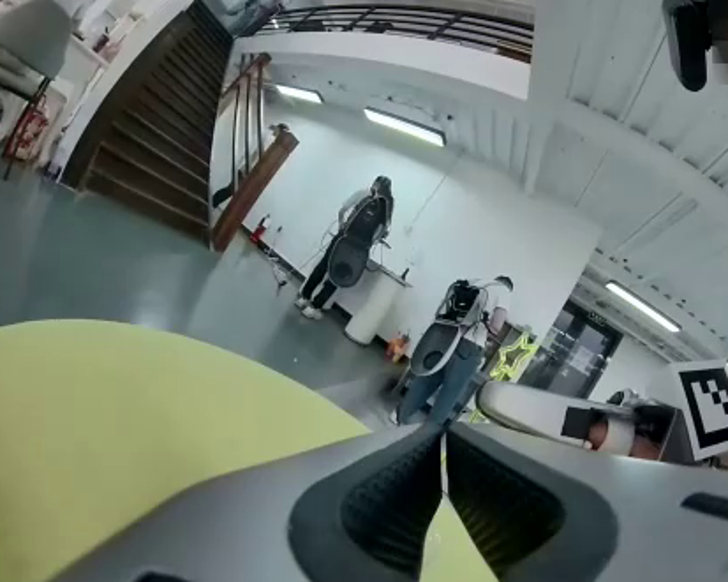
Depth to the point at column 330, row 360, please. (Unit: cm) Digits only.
188.5
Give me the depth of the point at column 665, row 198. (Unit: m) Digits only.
1.200
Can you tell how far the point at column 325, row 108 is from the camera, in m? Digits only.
4.089
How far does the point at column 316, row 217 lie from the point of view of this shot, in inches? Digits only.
143.1
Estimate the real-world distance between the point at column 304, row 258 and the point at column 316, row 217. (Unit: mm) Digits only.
574
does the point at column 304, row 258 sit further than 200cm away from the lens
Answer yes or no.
yes
